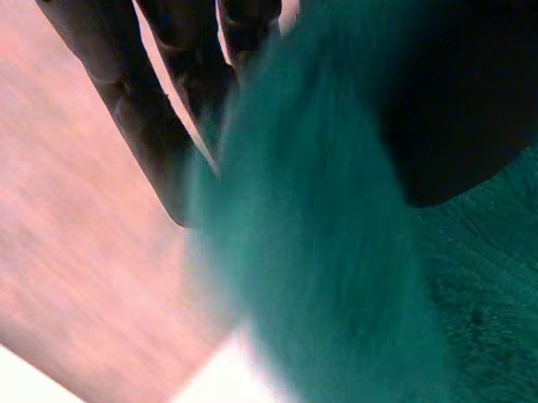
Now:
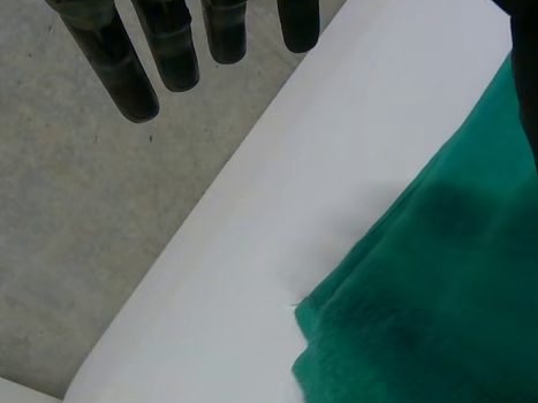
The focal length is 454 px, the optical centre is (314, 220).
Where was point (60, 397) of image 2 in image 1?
out of view
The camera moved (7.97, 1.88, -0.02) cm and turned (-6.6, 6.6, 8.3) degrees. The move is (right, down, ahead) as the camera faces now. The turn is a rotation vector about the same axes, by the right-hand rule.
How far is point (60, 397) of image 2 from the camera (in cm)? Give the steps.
Same point in image 1: out of view, so can't triangulate
Estimated depth ≈ 60.9 cm
